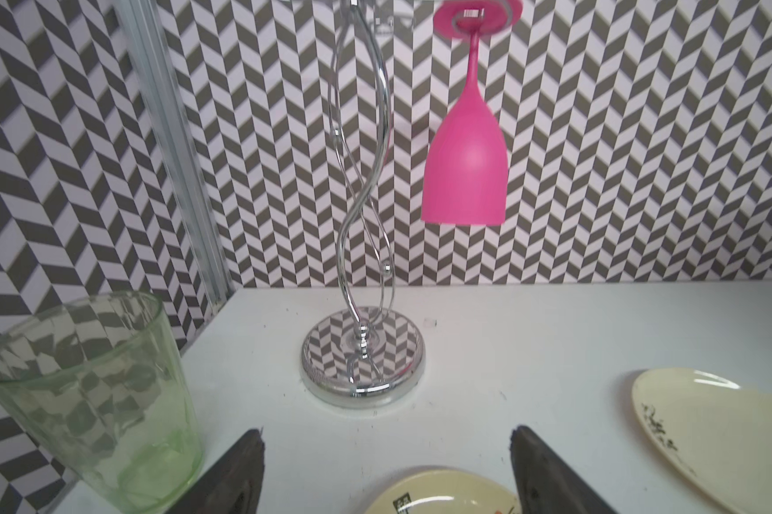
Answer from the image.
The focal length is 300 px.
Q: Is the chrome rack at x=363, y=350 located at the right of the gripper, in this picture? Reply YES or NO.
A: NO
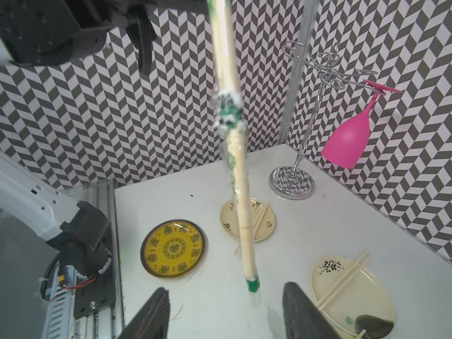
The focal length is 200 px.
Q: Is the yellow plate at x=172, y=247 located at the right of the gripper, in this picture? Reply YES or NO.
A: NO
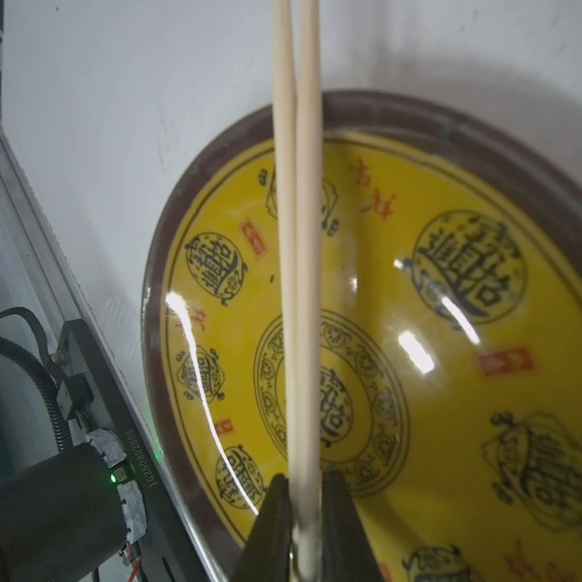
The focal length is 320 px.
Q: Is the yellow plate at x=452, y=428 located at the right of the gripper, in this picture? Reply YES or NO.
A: YES
